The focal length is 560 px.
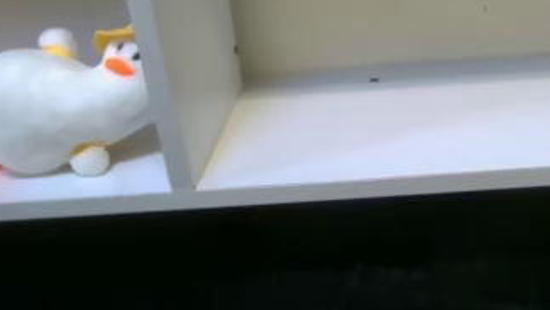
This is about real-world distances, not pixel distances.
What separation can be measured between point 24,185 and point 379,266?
0.231 meters

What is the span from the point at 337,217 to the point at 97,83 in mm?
204

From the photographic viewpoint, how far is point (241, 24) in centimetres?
47.5

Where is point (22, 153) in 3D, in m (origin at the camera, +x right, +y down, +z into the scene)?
(-0.150, -0.001, 0.357)

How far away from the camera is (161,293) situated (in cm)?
39.1

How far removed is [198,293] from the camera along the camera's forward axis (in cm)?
38.4

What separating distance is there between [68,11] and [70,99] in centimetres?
15.9

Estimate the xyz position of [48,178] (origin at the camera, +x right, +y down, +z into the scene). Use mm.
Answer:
(-136, 15, 359)

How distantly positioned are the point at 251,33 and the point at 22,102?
7.73 inches

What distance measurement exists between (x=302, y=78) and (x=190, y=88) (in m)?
0.162

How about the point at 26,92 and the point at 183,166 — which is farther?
the point at 26,92

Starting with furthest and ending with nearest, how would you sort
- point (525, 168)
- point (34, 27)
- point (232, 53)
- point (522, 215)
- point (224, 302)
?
point (34, 27), point (232, 53), point (522, 215), point (224, 302), point (525, 168)

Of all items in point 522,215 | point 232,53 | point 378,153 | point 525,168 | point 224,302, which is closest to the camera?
point 525,168

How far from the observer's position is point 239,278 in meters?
0.391

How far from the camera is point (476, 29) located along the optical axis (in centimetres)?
45.4

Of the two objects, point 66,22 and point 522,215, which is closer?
point 522,215

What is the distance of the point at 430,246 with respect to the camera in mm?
389

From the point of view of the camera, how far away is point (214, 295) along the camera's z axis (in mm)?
382

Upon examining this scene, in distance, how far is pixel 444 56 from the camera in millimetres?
469

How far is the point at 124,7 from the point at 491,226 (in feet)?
1.105

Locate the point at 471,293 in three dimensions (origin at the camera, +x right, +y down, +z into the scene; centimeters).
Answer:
(12.5, 8.9, 33.9)

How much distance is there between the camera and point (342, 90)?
44.0 centimetres

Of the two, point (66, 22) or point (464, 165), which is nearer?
point (464, 165)
